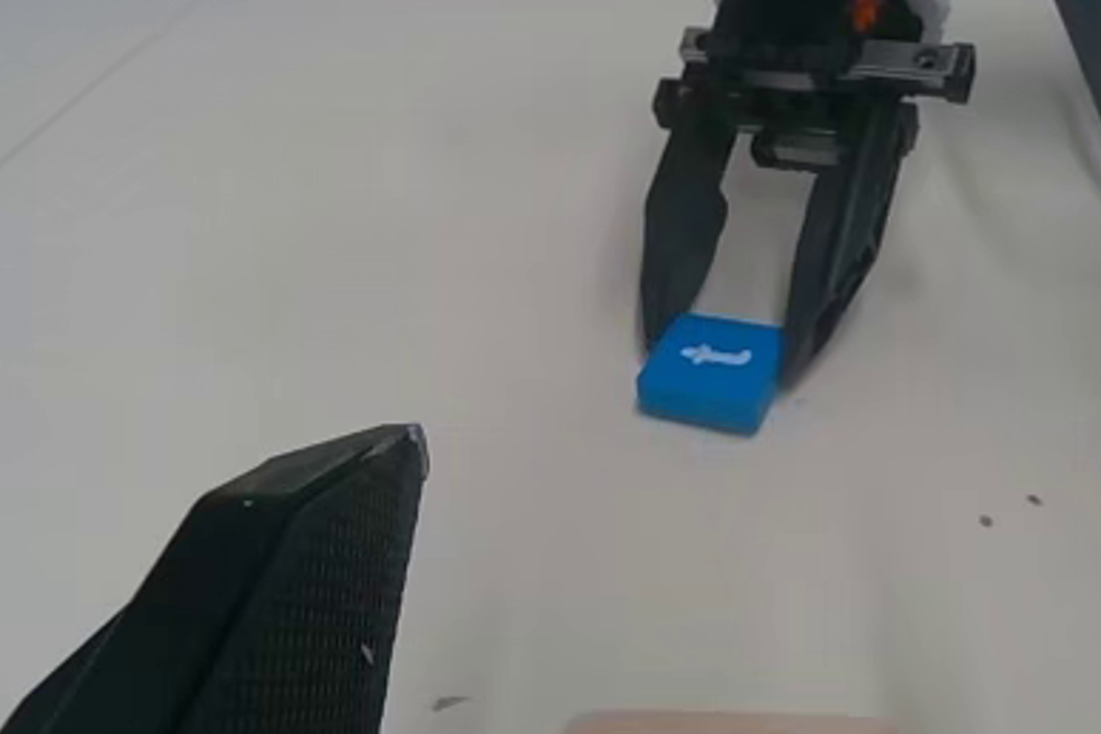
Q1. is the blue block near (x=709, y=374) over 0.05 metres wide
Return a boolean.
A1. false

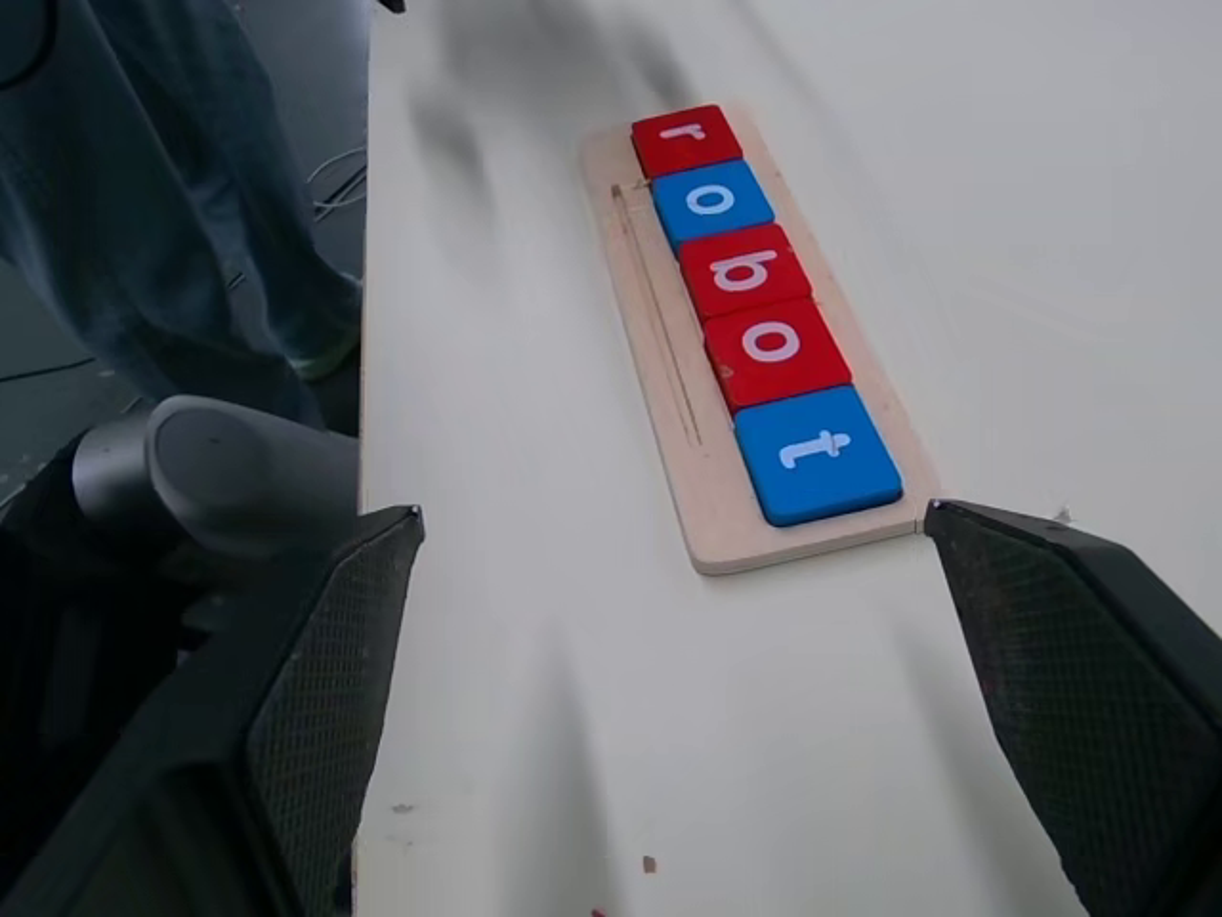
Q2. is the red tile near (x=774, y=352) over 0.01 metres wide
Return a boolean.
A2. true

